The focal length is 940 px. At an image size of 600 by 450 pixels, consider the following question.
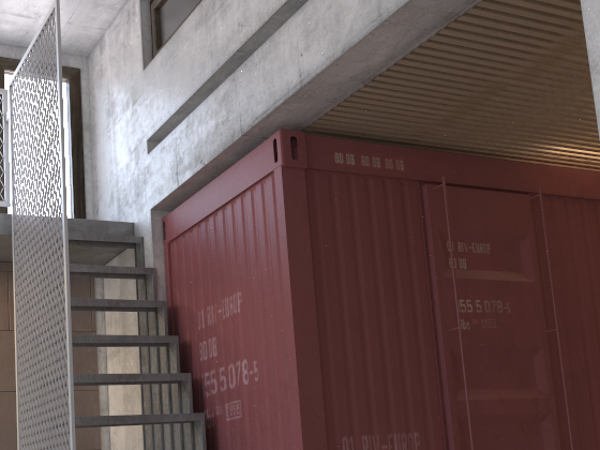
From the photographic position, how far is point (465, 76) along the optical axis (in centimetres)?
536

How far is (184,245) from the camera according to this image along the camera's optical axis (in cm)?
691

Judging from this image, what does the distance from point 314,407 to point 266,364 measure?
1.72 ft

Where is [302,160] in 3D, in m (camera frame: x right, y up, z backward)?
(0.01, 0.38, -5.70)

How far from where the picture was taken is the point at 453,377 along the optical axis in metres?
5.83

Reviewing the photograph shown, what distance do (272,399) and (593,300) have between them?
2.54m

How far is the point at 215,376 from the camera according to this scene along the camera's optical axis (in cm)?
630

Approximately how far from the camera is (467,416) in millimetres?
5803

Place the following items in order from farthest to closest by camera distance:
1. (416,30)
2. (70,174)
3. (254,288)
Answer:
(70,174)
(254,288)
(416,30)

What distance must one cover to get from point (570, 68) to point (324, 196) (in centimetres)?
157

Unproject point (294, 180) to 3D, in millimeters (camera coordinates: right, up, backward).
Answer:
(-37, 260, -5654)

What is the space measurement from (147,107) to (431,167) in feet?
7.95

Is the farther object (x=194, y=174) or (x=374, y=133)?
(x=194, y=174)

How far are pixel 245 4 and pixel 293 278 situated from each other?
176cm

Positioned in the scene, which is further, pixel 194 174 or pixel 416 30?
pixel 194 174

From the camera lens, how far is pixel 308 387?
531cm

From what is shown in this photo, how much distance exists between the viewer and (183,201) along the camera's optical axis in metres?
7.11

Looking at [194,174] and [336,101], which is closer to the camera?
[336,101]

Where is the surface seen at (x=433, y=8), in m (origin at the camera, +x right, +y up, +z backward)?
(0.62, 1.01, -4.54)

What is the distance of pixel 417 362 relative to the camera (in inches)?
227

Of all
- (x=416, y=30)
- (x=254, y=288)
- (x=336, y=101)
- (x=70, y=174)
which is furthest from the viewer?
(x=70, y=174)

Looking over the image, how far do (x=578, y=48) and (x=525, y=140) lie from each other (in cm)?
136

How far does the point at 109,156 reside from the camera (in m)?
8.14
